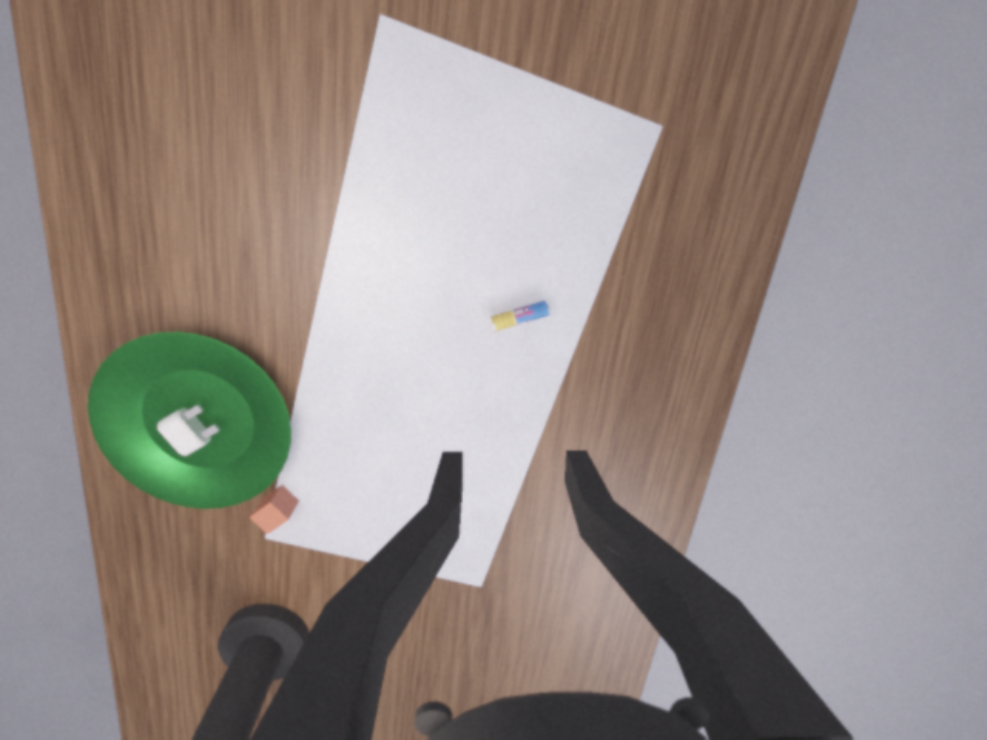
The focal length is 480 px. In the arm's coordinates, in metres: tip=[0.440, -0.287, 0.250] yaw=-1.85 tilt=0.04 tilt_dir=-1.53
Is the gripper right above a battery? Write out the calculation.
Battery: pixel (520, 315)
Where the gripper would land: (485, 308)
Gap right in the picture ≈ 0.030 m
Gap up in the picture ≈ -0.004 m
Picture right, in the arm's axes = (cos(yaw), sin(yaw)) = (cos(-1.85), sin(-1.85)) = (-0.276, -0.961)
Picture up, in the arm's axes = (-sin(yaw), cos(yaw)) = (0.961, -0.276)
Move = gap right × picture right + gap up × picture up = 0.030 × (-0.276, -0.961) + (-0.004) × (0.961, -0.276) = (-0.012, -0.028) m
Goal = tip + move = (0.440, -0.287) + (-0.012, -0.028) = (0.428, -0.315) m
Length of the move = √((-0.012)² + (-0.028)²) = 0.030 m
Lined up (within 0.02 m)? 0.030 ≥ 0.02, so no
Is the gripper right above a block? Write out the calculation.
Block: pixel (275, 509)
Where the gripper would land: (485, 308)
Gap right in the picture ≈ -0.193 m
Gap up in the picture ≈ -0.179 m
Picture right, in the arm's axes = (cos(yaw), sin(yaw)) = (cos(-1.85), sin(-1.85)) = (-0.276, -0.961)
Picture up, in the arm's axes = (-sin(yaw), cos(yaw)) = (0.961, -0.276)
Move = gap right × picture right + gap up × picture up = -0.193 × (-0.276, -0.961) + (-0.179) × (0.961, -0.276) = (-0.119, 0.235) m
Goal = tip + move = (0.440, -0.287) + (-0.119, 0.235) = (0.321, -0.052) m
Length of the move = √((-0.119)² + 0.235²) = 0.263 m
Lined up (within 0.02 m)? 0.263 ≥ 0.02, so no
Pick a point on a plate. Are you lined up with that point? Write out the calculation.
Plate: pixel (176, 384)
Where the gripper would land: (485, 308)
Gap right in the picture ≈ -0.273 m
Gap up in the picture ≈ -0.066 m
Picture right, in the arm's axes = (cos(yaw), sin(yaw)) = (cos(-1.85), sin(-1.85)) = (-0.276, -0.961)
Picture up, in the arm's axes = (-sin(yaw), cos(yaw)) = (0.961, -0.276)
Move = gap right × picture right + gap up × picture up = -0.273 × (-0.276, -0.961) + (-0.066) × (0.961, -0.276) = (0.012, 0.281) m
Goal = tip + move = (0.440, -0.287) + (0.012, 0.281) = (0.452, -0.006) m
Length of the move = √(0.012² + 0.281²) = 0.281 m
Lined up (within 0.02 m)? 0.281 ≥ 0.02, so no
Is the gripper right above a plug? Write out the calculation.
Plug: pixel (185, 430)
Where the gripper would land: (485, 308)
Gap right in the picture ≈ -0.262 m
Gap up in the picture ≈ -0.102 m
Picture right, in the arm's axes = (cos(yaw), sin(yaw)) = (cos(-1.85), sin(-1.85)) = (-0.276, -0.961)
Picture up, in the arm's axes = (-sin(yaw), cos(yaw)) = (0.961, -0.276)
Move = gap right × picture right + gap up × picture up = -0.262 × (-0.276, -0.961) + (-0.102) × (0.961, -0.276) = (-0.026, 0.280) m
Goal = tip + move = (0.440, -0.287) + (-0.026, 0.280) = (0.414, -0.007) m
Length of the move = √((-0.026)² + 0.280²) = 0.281 m
Lined up (within 0.02 m)? 0.281 ≥ 0.02, so no
